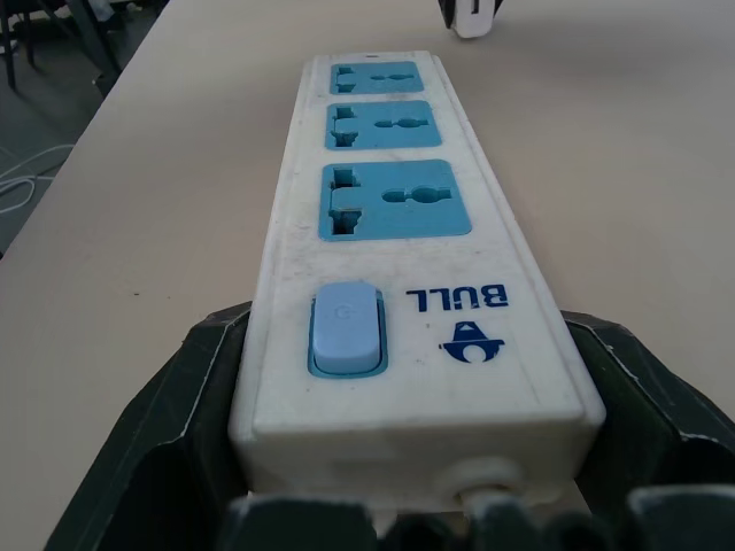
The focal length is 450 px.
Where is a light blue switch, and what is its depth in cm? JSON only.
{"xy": [346, 332], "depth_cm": 7.0}
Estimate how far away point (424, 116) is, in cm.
13.7
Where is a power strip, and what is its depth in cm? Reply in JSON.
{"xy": [415, 378], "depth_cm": 6.8}
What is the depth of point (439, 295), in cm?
7.9
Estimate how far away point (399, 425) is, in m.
0.06
